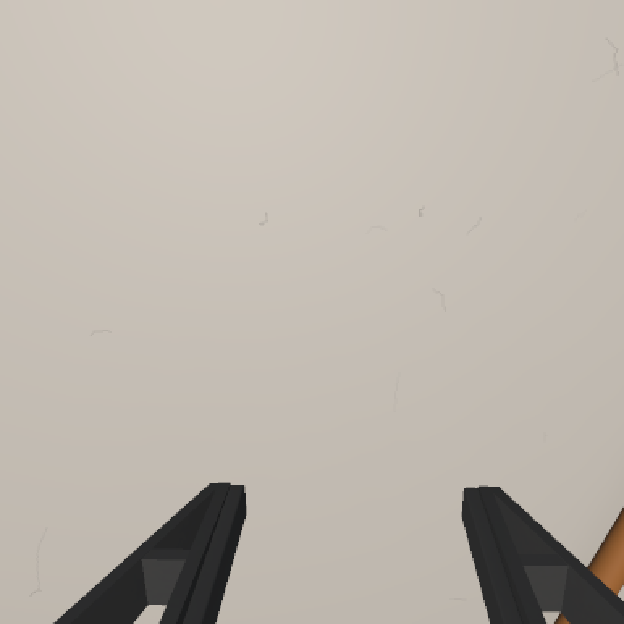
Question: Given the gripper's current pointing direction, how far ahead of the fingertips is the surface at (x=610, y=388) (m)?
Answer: 0.025

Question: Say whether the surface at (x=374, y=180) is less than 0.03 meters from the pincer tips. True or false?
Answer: false

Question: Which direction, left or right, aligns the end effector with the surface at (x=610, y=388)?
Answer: right

